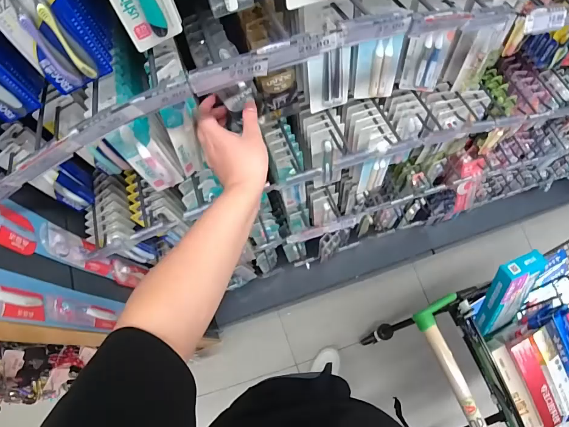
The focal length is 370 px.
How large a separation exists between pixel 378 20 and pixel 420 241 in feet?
4.073

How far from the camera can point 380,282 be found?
1497mm

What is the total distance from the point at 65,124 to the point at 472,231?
1.507m

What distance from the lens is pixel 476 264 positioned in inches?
59.47

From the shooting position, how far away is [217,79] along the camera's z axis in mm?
354

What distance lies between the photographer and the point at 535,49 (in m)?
0.619

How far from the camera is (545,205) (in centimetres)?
150.2

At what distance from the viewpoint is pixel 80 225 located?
65.1 centimetres

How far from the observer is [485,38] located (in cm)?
49.3

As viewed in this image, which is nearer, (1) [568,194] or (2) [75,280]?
(2) [75,280]

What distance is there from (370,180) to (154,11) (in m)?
0.633

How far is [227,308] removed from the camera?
1.431 meters

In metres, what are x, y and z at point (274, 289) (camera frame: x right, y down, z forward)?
(-0.042, 0.304, 1.483)

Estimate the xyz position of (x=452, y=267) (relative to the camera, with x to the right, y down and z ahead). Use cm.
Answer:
(73.0, 21.9, 150.1)

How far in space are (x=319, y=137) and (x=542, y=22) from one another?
1.486 ft

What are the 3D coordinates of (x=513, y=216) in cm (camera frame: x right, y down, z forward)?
(102.7, -2.0, 146.2)

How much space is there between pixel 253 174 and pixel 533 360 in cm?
60.5

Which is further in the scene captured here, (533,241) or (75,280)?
(533,241)

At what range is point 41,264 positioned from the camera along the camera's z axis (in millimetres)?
507

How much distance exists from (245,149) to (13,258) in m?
0.377
